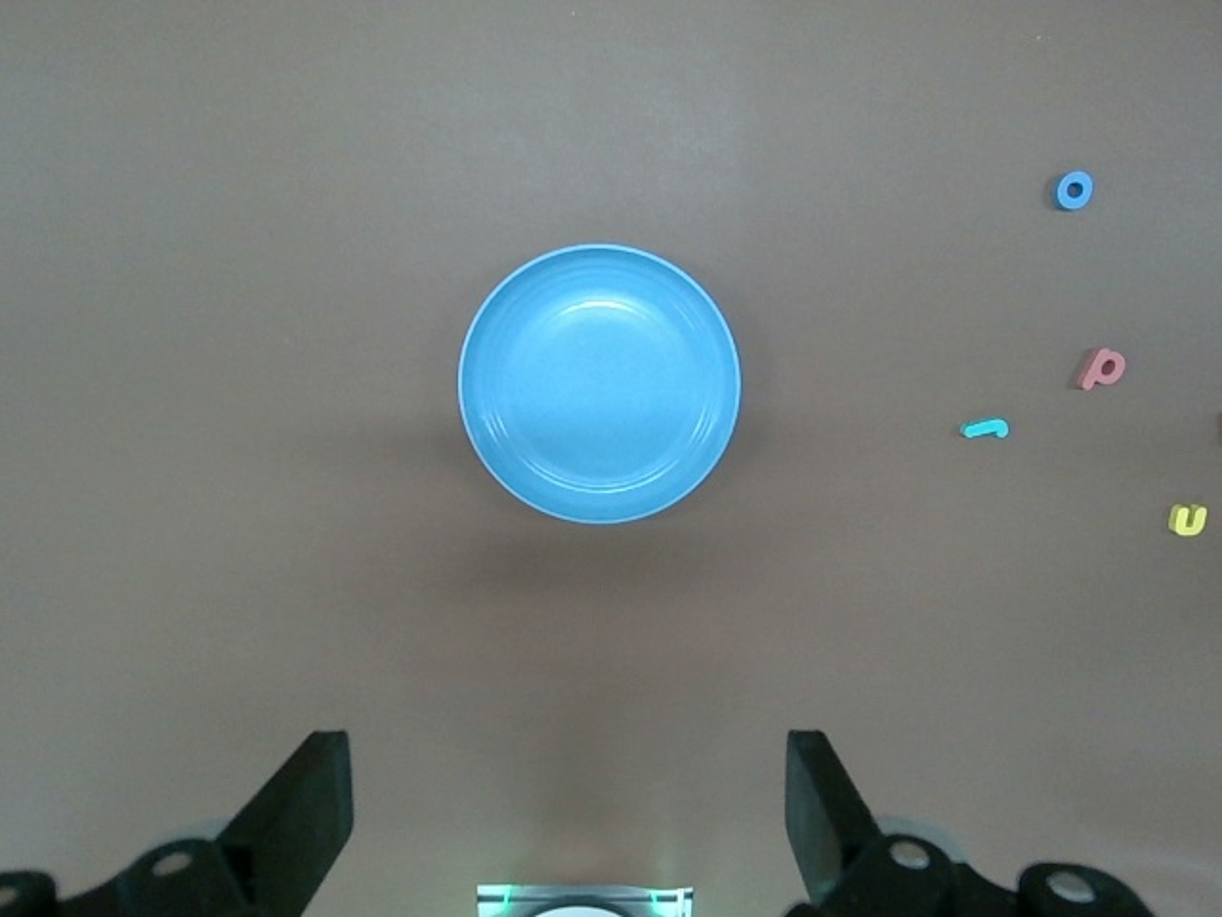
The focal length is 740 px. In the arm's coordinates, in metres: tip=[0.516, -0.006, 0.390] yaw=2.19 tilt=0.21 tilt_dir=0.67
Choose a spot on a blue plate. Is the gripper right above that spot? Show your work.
Blue plate: pixel (600, 383)
Going straight down, the gripper lands at: (595, 396)
Gap right in the image ≈ 0.003 m
Gap up in the image ≈ 0.010 m
Image right, in the arm's axes = (cos(yaw), sin(yaw)) = (cos(2.19), sin(2.19)) = (-0.580, 0.814)
Image up, in the arm's axes = (-sin(yaw), cos(yaw)) = (-0.814, -0.580)
Move = gap right × image right + gap up × image up = 0.003 × (-0.580, 0.814) + 0.010 × (-0.814, -0.580) = (-0.010, -0.003) m
Target = tip + move = (0.516, -0.006) + (-0.010, -0.003) = (0.506, -0.009) m
Distance to move = √((-0.010)² + (-0.003)²) = 0.010 m
Lined up (within 0.02 m)? 0.010 < 0.02, so yes
